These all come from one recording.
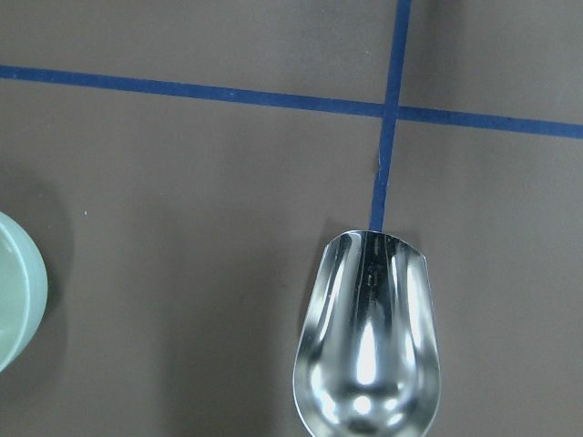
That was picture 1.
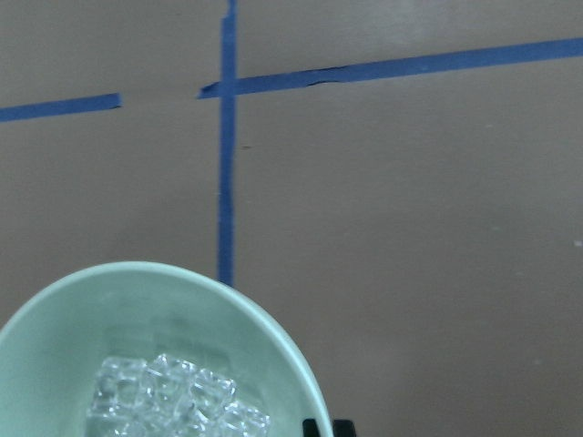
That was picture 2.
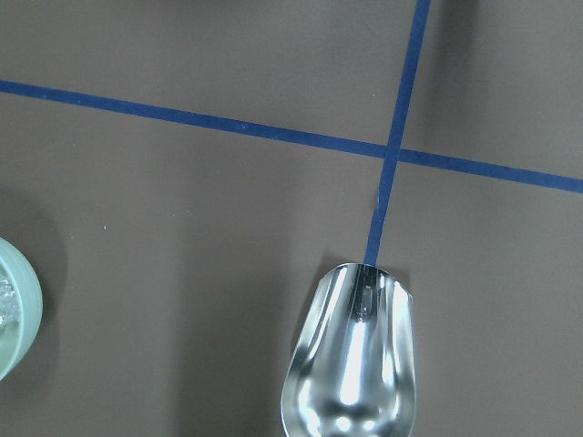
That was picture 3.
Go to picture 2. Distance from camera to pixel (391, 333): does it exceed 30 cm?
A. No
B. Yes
A
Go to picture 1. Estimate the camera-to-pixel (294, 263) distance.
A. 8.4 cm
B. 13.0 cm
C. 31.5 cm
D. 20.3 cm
C
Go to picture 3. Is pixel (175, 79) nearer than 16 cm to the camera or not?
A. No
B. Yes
A
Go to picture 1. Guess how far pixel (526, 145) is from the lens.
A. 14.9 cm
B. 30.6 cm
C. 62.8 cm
B
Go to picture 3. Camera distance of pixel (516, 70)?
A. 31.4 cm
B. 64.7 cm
A
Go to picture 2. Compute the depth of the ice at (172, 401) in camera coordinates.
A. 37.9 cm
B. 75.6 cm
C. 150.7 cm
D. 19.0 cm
D
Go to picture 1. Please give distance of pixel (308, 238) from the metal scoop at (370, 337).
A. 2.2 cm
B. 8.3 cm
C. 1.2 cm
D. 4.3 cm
B
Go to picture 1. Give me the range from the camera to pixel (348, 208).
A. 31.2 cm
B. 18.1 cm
A
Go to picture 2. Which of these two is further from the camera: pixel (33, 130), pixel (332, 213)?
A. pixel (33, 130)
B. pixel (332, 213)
A
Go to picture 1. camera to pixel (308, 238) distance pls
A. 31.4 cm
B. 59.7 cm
A
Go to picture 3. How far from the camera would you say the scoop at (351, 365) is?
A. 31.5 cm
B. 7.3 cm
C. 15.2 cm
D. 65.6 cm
A
